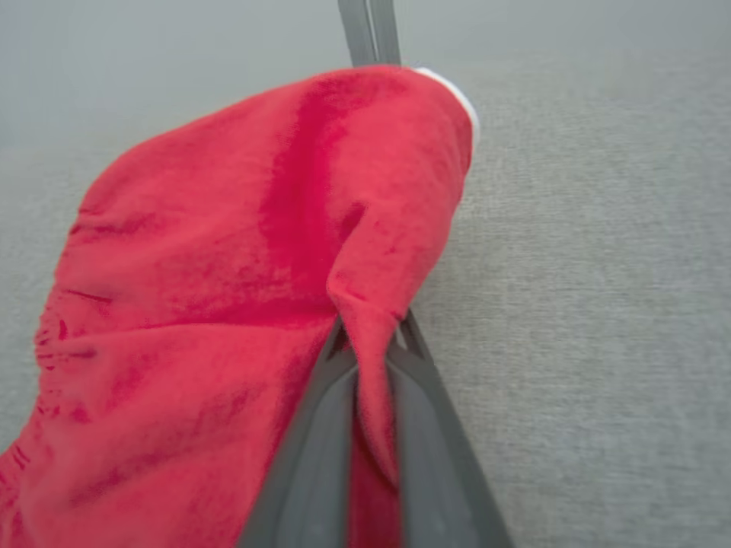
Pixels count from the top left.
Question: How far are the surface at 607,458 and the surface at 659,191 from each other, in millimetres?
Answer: 121 mm

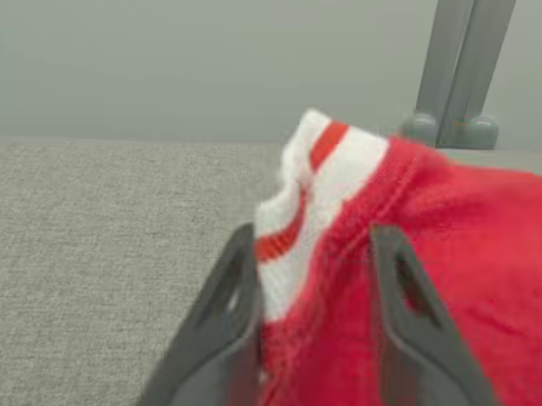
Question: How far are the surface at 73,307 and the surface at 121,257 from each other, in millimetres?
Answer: 29 mm

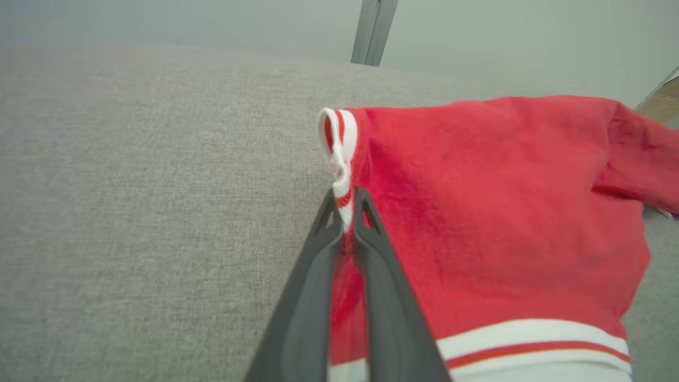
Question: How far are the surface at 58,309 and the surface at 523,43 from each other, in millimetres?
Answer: 884 mm

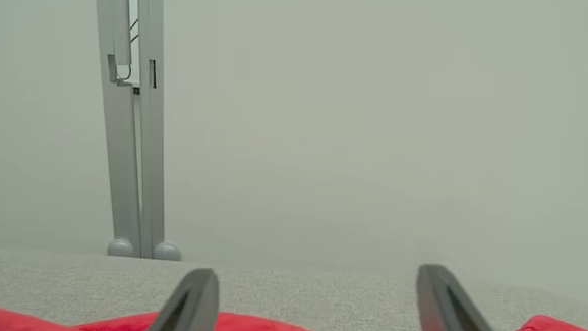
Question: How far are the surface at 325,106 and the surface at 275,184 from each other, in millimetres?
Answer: 130 mm

